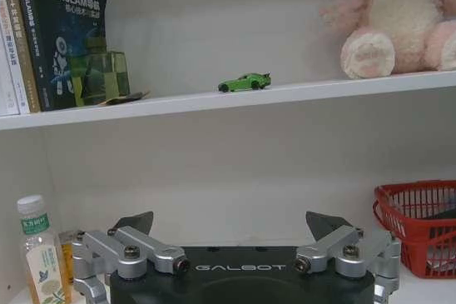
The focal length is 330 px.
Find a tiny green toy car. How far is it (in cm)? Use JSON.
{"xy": [245, 83], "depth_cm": 49.2}
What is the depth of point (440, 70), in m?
0.457
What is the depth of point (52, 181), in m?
0.769
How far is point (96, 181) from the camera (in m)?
0.760
